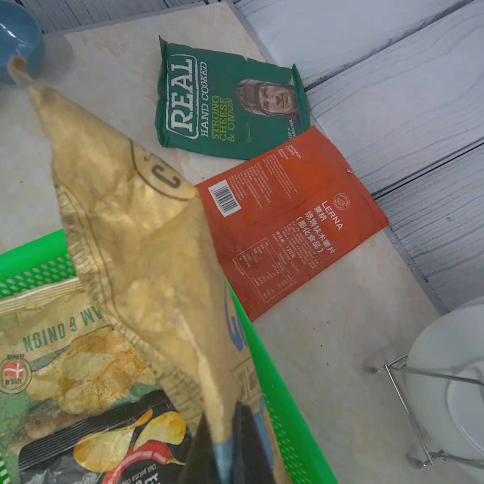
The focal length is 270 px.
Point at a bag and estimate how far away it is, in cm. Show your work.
Pixel: (233, 101)
Opposite edges: (158, 91), (309, 121)
Apparent size = √((309 - 158)² + (121 - 91)²) = 154 px
Physical size ≈ 25.1 cm
Distance = focal length × physical size / apparent size = 270 × 25.1 / 154 = 44.0 cm
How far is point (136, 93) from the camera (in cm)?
42.9
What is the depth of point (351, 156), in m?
0.475
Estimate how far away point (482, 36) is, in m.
0.290
